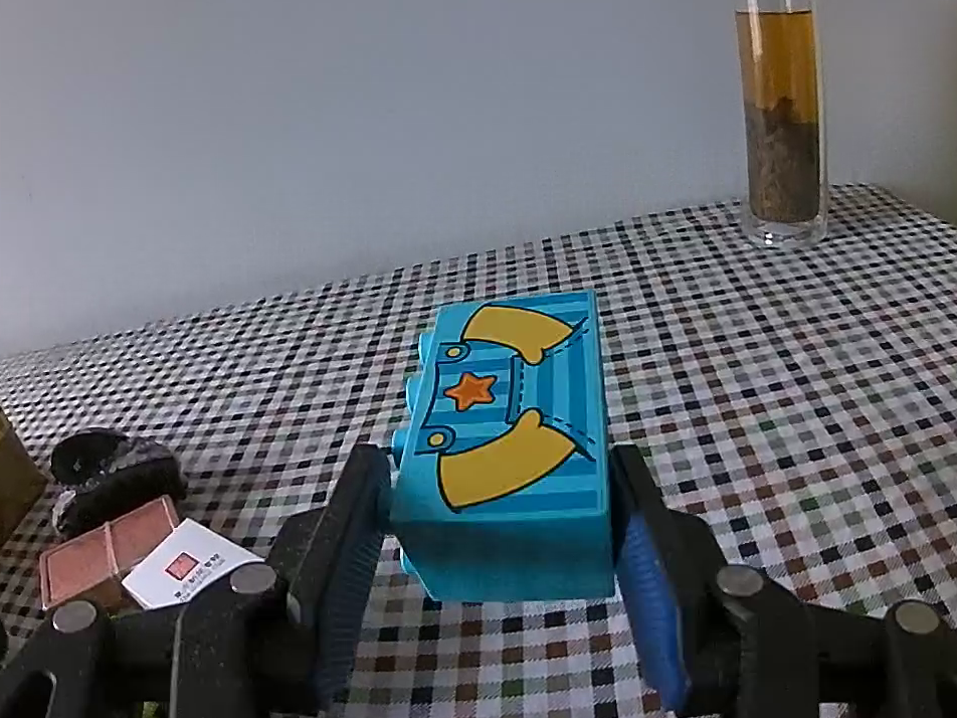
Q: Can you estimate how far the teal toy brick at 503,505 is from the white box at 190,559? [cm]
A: 14.8 centimetres
